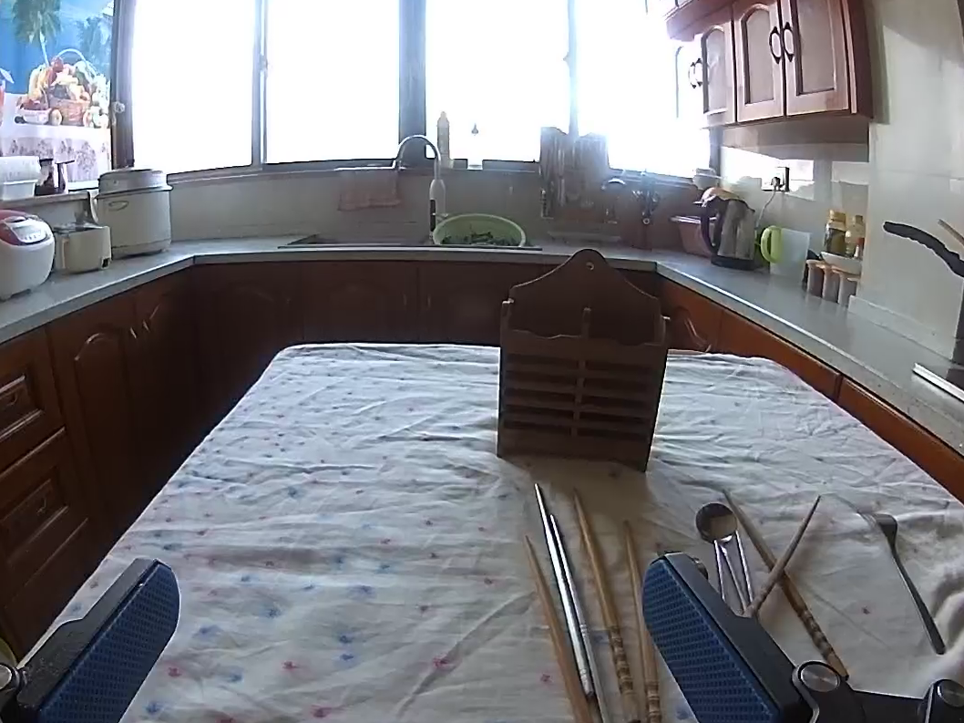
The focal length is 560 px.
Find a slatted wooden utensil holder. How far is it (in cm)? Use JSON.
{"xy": [582, 340], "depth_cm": 46.1}
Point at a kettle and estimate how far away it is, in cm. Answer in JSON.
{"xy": [730, 221], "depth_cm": 153.0}
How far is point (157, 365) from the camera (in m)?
1.52
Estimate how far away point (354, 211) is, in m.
2.12
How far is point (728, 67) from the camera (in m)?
1.37
